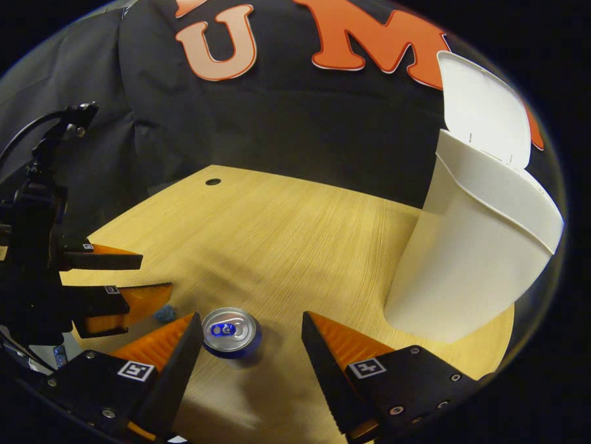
Depth reading at the paper at (166,312)?
A: 50 cm
B: 12 cm
C: 25 cm
C

Not the pixel distance, the real one: how far is the can at (230,331) from the paper at (166,312)?
A: 11 cm
B: 17 cm
B

Find the real distance, not the image one, between pixel (340,267) and pixel (300,251).
A: 8 cm
B: 4 cm
C: 2 cm
A

